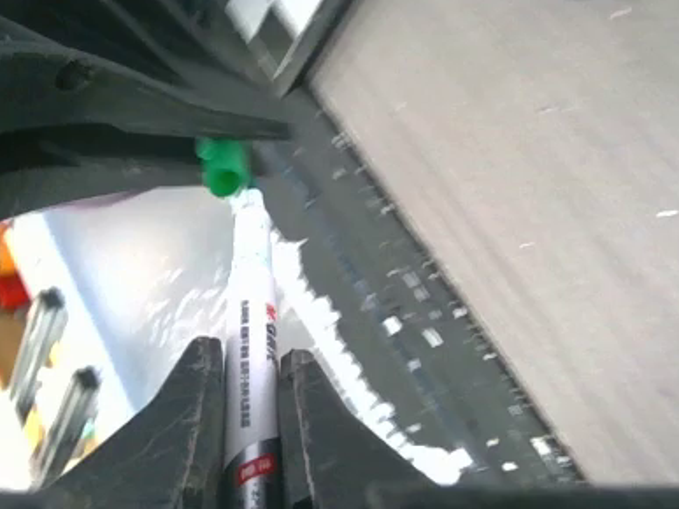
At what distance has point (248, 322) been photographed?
14.1 centimetres

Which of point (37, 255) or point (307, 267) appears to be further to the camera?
point (37, 255)

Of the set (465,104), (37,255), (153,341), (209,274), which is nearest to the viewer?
(465,104)

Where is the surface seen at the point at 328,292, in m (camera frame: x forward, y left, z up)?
(0.545, 0.009, -0.027)

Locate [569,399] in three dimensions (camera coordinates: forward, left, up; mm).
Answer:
(422, -123, -79)

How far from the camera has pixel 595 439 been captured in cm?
41.6

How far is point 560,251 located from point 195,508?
14.05 inches

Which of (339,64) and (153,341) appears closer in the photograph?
(339,64)

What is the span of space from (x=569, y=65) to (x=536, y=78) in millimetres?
20

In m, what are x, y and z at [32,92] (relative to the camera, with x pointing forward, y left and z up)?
(0.154, 0.064, 0.034)

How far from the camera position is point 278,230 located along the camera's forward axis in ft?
1.882

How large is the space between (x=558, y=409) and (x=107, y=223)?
0.533 m

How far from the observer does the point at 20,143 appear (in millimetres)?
172

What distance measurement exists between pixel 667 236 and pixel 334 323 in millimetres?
246

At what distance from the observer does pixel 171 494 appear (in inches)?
2.95

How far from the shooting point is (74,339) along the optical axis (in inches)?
35.92

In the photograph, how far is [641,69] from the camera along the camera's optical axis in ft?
1.186

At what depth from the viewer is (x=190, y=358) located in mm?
129

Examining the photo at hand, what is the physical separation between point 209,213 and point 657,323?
1.239 ft

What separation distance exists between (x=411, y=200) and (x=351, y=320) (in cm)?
10.4

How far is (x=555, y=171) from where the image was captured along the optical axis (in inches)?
15.89

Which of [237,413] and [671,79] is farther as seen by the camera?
[671,79]

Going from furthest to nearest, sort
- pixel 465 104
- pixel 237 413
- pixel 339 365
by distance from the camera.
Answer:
pixel 339 365
pixel 465 104
pixel 237 413
